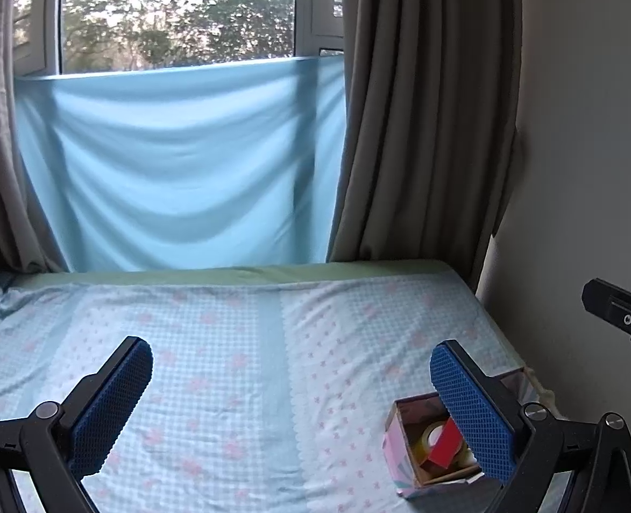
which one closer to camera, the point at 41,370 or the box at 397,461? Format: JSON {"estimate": "box at 397,461"}
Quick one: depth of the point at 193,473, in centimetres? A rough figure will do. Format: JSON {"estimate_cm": 48}
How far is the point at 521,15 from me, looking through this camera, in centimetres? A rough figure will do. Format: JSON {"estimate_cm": 66}
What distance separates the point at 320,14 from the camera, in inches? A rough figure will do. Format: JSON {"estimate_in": 33}
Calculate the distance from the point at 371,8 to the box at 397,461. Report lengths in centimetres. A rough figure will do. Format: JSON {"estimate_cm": 103}
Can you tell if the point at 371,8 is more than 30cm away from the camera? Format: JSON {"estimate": true}
